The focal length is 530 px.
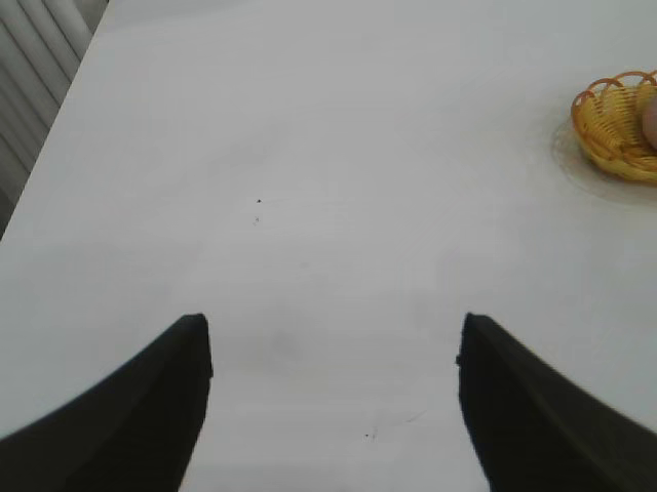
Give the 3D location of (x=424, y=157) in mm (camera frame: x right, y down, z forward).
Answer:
(78, -65, 462)

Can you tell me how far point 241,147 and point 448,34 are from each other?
26.0 centimetres

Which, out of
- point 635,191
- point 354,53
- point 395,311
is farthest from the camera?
point 354,53

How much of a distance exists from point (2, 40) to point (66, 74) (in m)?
0.078

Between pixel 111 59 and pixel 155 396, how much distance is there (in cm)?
55.6

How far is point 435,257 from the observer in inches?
15.60

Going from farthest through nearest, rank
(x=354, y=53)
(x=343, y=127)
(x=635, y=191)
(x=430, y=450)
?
(x=354, y=53) > (x=343, y=127) > (x=635, y=191) > (x=430, y=450)

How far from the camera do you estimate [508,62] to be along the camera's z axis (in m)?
0.536

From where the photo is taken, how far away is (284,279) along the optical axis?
1.292 ft

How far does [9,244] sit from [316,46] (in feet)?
1.138

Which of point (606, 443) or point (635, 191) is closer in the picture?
point (606, 443)

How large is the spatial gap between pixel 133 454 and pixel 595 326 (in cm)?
34.1

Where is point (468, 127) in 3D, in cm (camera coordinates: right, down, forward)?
(12.1, -9.5, 48.1)

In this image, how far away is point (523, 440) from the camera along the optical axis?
8.7 centimetres

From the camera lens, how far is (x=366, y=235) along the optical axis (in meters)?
0.413

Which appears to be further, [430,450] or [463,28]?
[463,28]

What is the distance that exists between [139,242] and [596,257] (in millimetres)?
348

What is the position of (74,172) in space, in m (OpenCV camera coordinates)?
(-0.230, -0.053, 0.471)

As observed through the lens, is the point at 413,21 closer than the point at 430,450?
No

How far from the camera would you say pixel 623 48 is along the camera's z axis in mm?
538

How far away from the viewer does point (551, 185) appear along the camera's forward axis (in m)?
0.432

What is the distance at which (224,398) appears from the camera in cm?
34.3

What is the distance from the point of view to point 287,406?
0.337m
